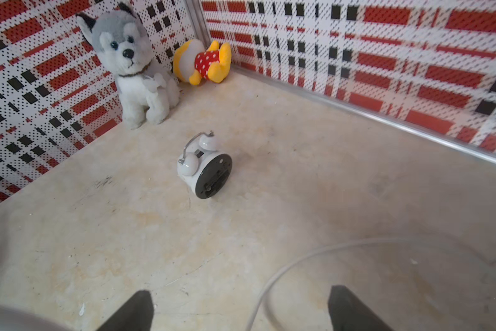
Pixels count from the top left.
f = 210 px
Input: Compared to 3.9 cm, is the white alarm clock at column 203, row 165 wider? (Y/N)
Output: Y
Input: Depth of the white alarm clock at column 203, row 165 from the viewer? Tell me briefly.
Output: The white alarm clock at column 203, row 165 lies at roughly 31.3 cm from the camera.
